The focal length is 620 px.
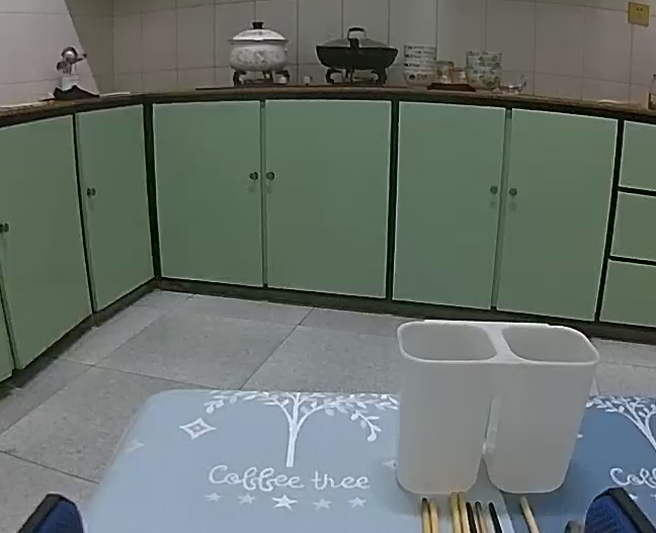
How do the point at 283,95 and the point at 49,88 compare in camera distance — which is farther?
the point at 49,88

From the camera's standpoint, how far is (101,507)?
43.7cm

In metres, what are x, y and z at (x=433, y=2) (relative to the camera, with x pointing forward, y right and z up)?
(2.329, 0.421, 1.074)

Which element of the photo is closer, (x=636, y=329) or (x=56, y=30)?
(x=636, y=329)

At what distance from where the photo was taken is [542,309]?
6.619 ft

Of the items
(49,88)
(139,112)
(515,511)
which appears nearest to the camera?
(515,511)

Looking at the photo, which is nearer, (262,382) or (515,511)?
(515,511)

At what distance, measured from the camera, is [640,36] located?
211.9 centimetres

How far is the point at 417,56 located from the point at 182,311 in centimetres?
122.8

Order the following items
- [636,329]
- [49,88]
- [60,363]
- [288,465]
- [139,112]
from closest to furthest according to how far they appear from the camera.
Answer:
[288,465] < [60,363] < [636,329] < [139,112] < [49,88]

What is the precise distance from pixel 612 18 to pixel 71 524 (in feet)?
8.413

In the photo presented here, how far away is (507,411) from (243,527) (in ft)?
0.704

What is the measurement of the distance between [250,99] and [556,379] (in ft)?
6.116

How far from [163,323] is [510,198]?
4.094 feet

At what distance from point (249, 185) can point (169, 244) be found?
16.87 inches

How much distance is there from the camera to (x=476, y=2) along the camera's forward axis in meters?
2.278

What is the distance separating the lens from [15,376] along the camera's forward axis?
1691 millimetres

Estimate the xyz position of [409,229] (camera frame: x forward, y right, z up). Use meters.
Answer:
(2.079, 0.273, 0.127)

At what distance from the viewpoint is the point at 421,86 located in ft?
6.665

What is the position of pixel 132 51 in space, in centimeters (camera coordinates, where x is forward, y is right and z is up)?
(276.8, -93.8, 105.0)

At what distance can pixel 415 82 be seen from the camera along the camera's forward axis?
2.042 meters

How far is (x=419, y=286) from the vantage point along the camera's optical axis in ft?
6.981

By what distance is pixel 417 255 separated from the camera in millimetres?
2097
